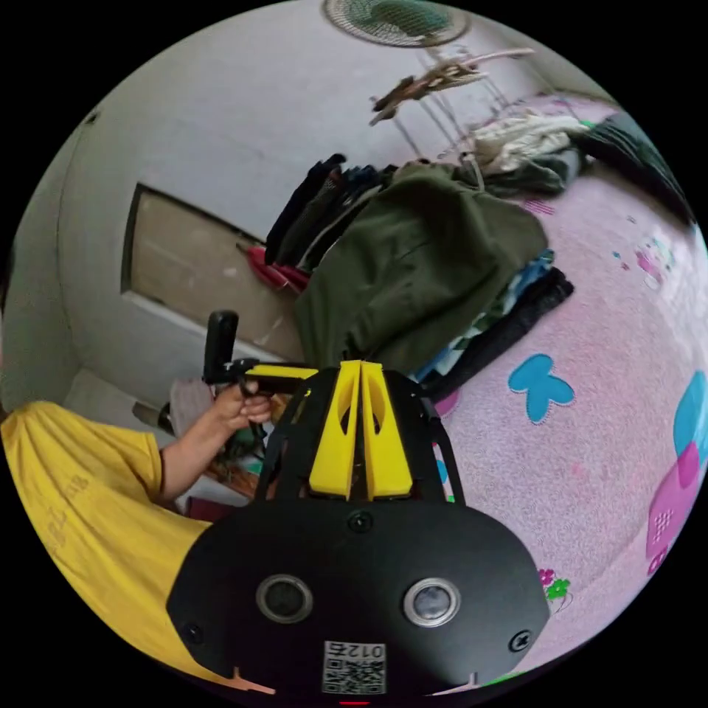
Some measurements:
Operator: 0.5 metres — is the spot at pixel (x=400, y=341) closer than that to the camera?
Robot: Yes.
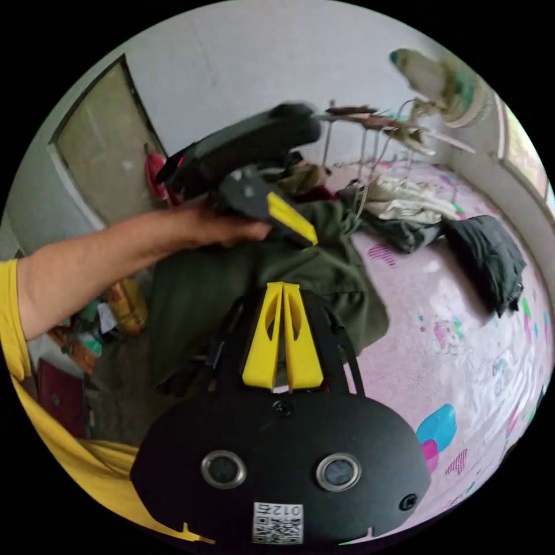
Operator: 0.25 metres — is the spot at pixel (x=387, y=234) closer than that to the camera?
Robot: No.
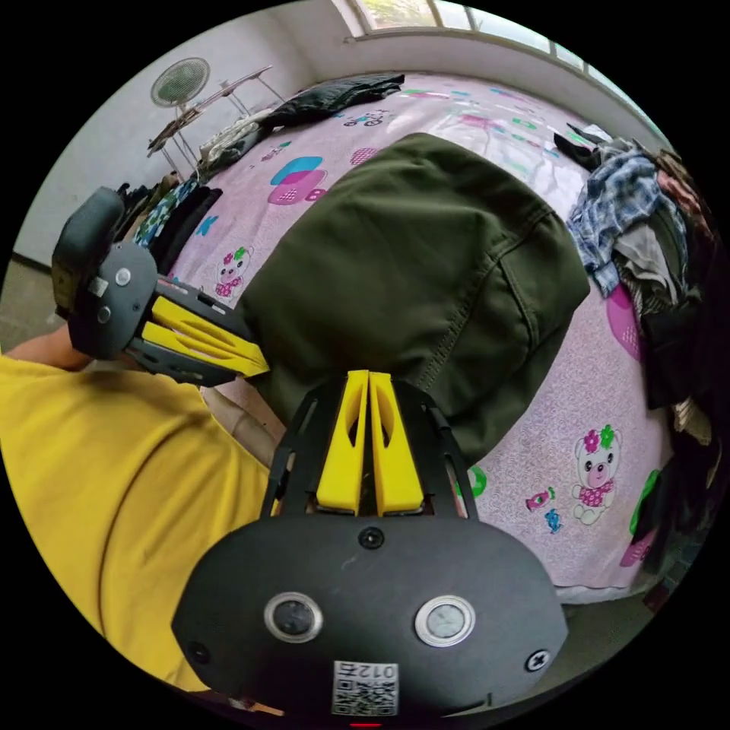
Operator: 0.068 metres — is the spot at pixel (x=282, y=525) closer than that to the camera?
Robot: Yes.
